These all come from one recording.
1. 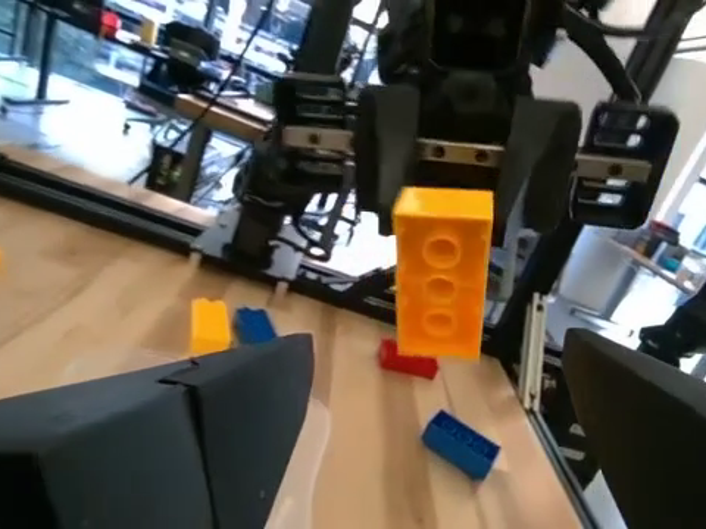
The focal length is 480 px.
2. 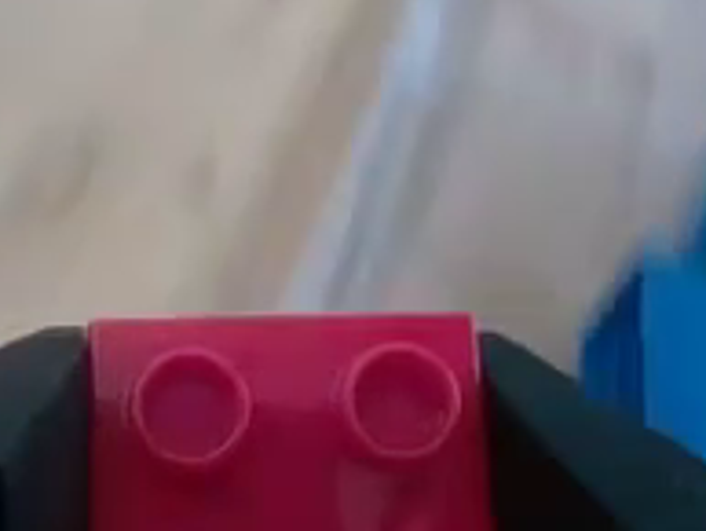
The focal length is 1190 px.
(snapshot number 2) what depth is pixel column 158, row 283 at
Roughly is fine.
26 cm
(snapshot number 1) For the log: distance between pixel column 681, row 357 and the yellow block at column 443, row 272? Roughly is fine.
68 cm
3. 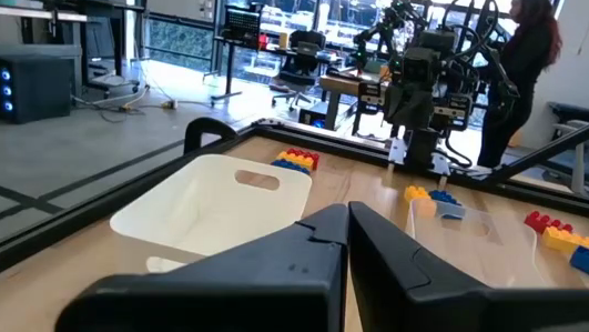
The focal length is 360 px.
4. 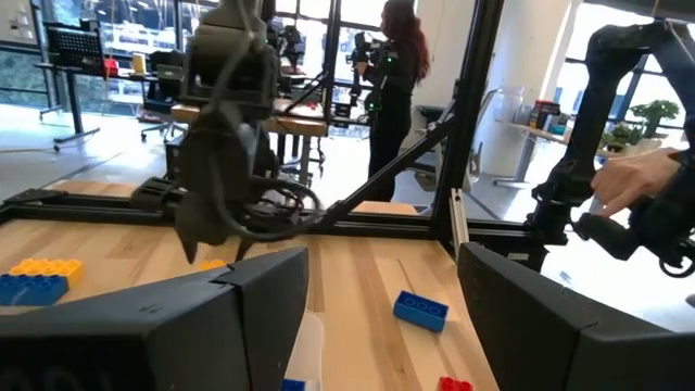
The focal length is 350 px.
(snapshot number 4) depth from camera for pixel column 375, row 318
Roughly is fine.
45 cm
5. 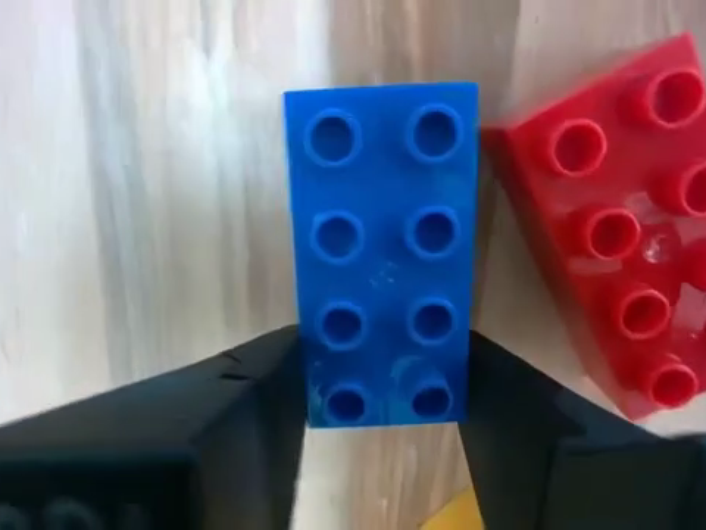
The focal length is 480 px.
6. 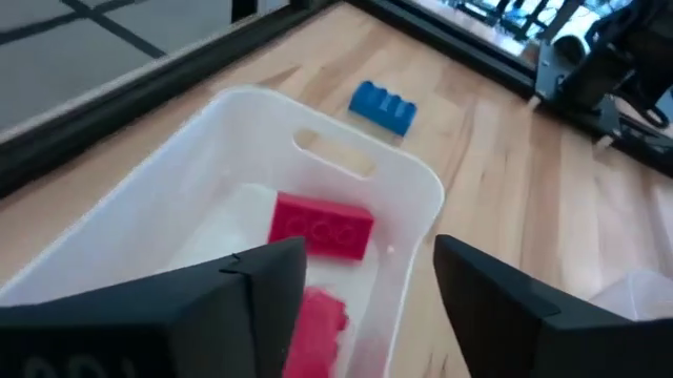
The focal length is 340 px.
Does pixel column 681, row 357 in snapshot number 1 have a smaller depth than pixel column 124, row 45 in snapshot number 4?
Yes
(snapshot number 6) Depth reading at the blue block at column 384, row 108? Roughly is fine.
34 cm
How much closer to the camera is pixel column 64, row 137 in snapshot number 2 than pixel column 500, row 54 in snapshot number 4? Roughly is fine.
385 cm
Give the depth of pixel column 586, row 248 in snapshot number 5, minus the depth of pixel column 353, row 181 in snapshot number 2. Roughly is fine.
-20 cm
